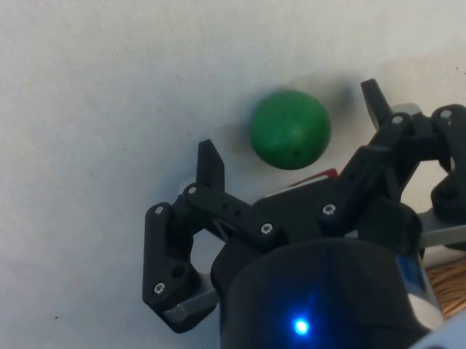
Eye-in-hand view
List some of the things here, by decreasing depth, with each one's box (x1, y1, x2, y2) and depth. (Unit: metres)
1. brown wicker basket: [427, 258, 466, 318]; 0.335 m
2. green ball: [250, 91, 331, 169]; 0.222 m

